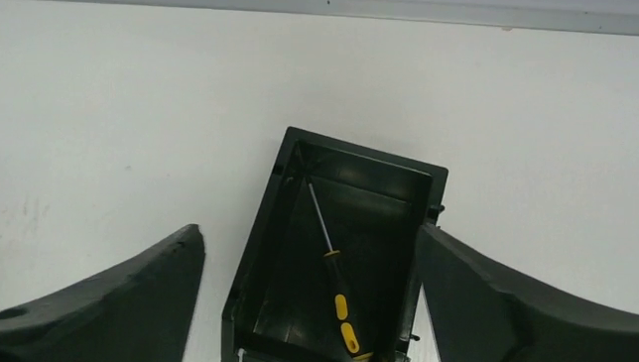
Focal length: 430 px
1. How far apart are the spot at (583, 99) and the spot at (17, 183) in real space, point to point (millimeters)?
approx 531 millimeters
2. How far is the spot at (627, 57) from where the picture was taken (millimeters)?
Around 406 millimeters.
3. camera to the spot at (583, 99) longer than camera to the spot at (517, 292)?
yes
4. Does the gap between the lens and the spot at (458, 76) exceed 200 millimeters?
yes
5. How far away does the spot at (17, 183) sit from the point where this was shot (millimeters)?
Somewhere near 393 millimeters.
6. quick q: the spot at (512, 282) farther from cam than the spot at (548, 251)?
no
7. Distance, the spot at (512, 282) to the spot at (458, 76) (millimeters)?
They're about 348 millimeters apart.
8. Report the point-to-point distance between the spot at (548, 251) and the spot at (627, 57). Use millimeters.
My estimate is 210 millimeters.
